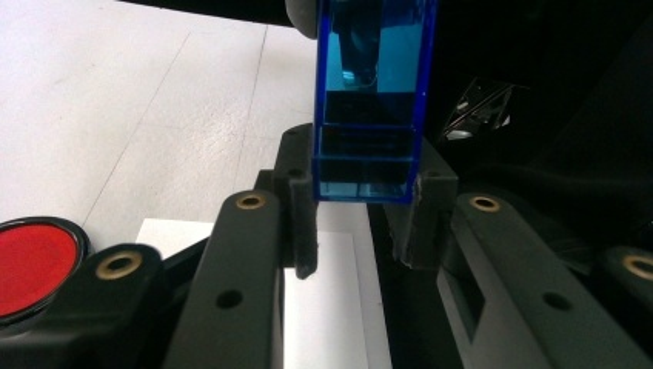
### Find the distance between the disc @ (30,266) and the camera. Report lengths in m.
About 0.185 m

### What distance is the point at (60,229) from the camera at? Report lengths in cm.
About 20.2 cm

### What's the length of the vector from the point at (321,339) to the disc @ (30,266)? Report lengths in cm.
About 16.9 cm

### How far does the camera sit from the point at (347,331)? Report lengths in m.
About 0.206 m

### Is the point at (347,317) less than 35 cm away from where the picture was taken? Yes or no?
Yes

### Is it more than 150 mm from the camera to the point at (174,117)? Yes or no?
Yes

